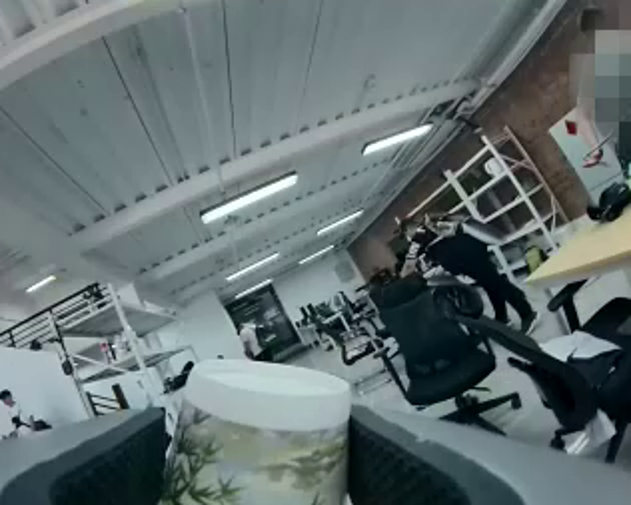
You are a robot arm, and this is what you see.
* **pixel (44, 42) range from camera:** 91 centimeters
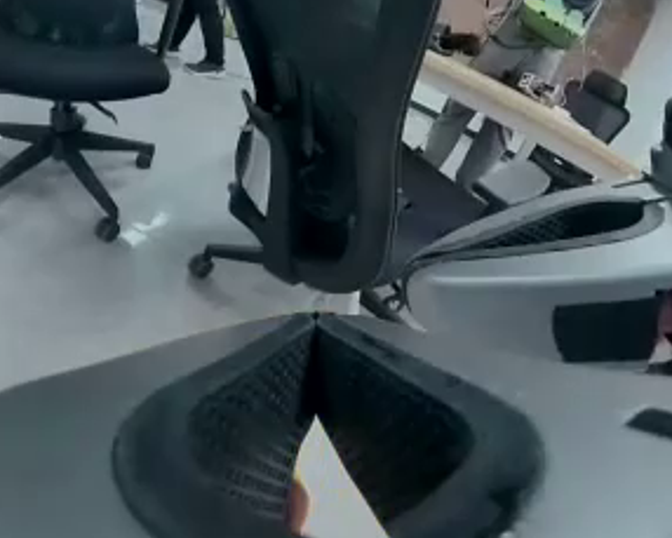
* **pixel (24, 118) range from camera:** 102 centimeters
